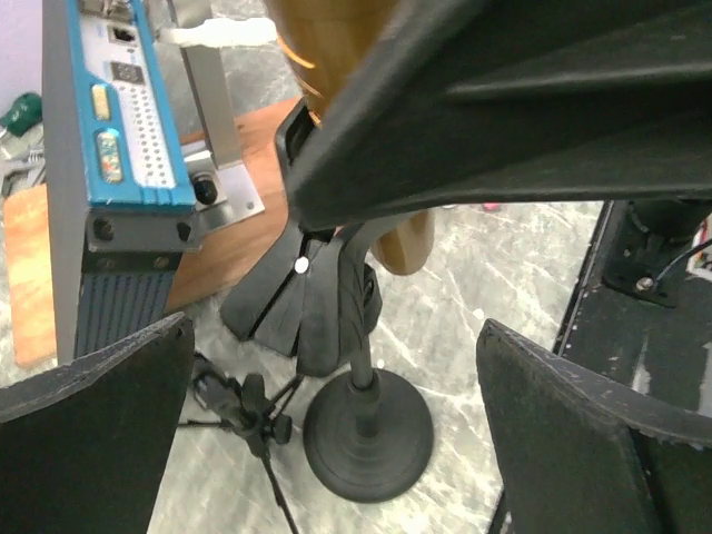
1. Under 47 cm from the camera, the surface at x=90, y=285?
Yes.
2. Determine whether the surface at x=443, y=320 is positioned at a distance of less than 70 cm from the camera.
Yes.
3. Looking at this photo, what's the depth of the surface at x=493, y=72? (in cm)
6.5
4. need distance the surface at x=443, y=320 to the surface at x=90, y=285
(in cm)
31.6
5. Please determine how far apart the surface at x=628, y=454 and the surface at x=126, y=398 are. (in cm)
9.7
6. Please tell me the depth of the surface at x=628, y=454 as seen from the camera. (in cm)
6.7
7. If you measured straight from the surface at x=16, y=467 to the surface at x=493, y=72 with a ruler, what would you get? (in cm)
9.0
